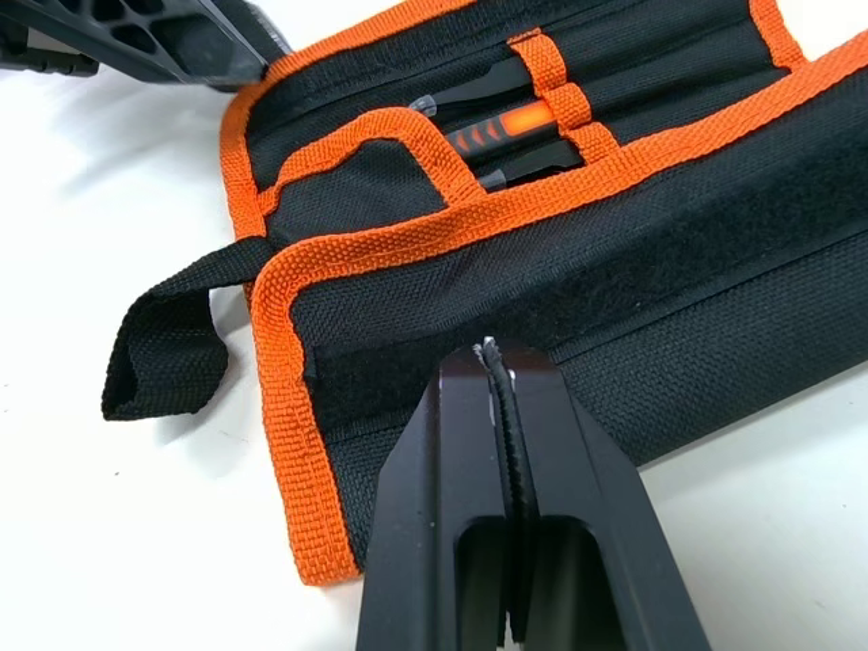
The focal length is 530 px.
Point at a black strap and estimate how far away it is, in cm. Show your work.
Position in the image: (163, 347)
Endpoints: (132, 306), (223, 344)
Apparent size = sqrt((223 - 132)^2 + (344 - 306)^2) = 99 px
Real size ≈ 2.2 cm
Distance from the camera = focal length * real size / apparent size = 530 * 2.2 / 99 = 11.8 cm
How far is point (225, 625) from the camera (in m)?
0.103
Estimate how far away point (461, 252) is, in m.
0.120
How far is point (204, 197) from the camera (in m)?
0.173
